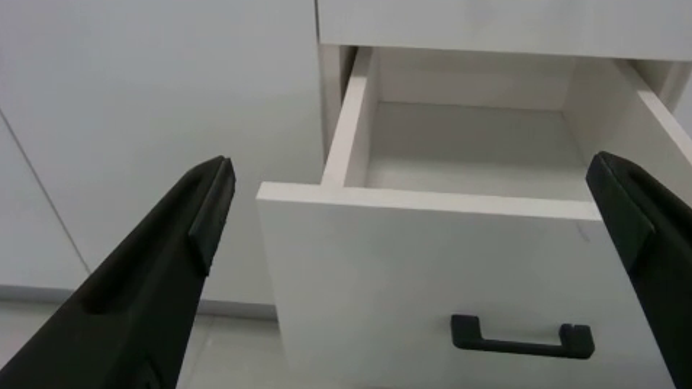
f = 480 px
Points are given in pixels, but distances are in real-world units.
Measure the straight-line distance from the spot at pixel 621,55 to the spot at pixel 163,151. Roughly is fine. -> Approximately 54 cm
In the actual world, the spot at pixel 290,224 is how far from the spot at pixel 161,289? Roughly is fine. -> Approximately 20 cm
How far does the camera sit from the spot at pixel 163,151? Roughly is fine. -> Approximately 62 cm
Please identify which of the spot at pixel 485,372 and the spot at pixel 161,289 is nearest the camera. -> The spot at pixel 161,289
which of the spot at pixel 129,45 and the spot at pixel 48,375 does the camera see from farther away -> The spot at pixel 129,45
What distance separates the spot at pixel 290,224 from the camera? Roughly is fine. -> Approximately 29 cm
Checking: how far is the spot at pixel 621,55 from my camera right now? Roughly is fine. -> Approximately 46 cm
